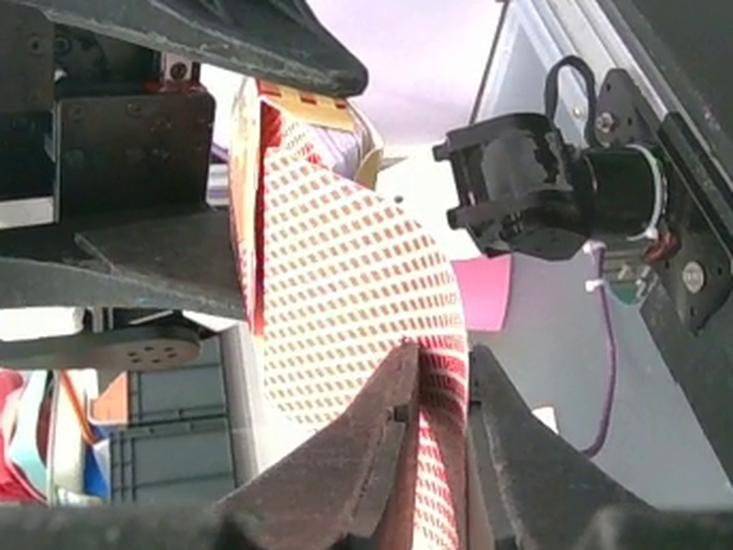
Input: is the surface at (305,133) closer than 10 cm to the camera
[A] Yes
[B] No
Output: B
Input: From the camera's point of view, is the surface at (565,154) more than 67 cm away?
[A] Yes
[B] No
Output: B
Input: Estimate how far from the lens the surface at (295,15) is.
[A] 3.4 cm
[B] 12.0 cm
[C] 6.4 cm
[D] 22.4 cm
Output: D
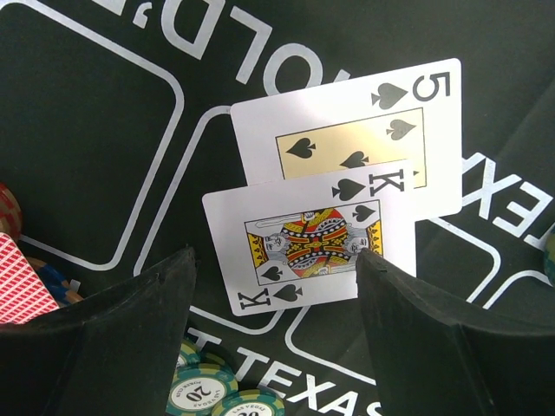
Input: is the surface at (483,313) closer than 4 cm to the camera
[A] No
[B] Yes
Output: A
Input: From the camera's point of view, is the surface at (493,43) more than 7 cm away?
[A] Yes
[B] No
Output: A
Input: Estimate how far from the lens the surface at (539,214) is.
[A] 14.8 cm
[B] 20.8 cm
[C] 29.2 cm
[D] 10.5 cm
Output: A
